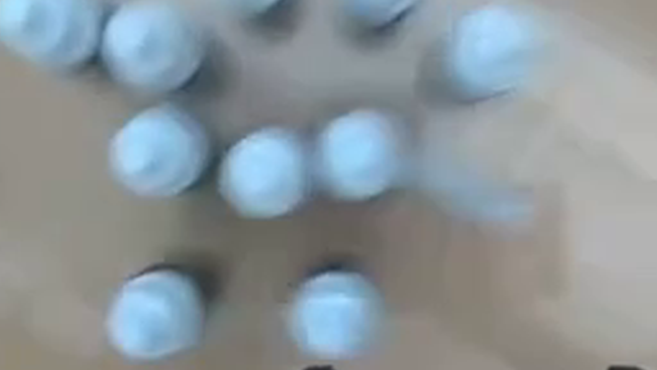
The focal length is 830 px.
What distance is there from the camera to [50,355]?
22.3cm

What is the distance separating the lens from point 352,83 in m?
0.21

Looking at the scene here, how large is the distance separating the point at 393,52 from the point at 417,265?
5.5cm

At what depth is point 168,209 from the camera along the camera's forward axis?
0.718 feet

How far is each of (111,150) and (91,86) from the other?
17 millimetres

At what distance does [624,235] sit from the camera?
21.5cm

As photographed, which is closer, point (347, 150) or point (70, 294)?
point (347, 150)

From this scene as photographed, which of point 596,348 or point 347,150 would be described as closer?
point 347,150

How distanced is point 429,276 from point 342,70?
0.06 metres

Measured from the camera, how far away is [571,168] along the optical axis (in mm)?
214

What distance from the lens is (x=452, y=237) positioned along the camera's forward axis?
21.7 cm

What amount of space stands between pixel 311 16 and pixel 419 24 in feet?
0.09

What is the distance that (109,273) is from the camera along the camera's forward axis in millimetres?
221

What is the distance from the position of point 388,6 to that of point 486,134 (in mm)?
41

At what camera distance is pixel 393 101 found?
215 mm

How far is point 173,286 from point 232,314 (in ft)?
0.08

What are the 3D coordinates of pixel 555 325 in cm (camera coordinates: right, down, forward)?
(6.1, 3.8, 21.7)

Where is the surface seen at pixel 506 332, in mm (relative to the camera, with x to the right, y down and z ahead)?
(48, 40, 218)

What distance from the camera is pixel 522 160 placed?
21.5cm

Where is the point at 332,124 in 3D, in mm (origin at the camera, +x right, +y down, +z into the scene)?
(1, -14, 198)

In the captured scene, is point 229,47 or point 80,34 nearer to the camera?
point 80,34
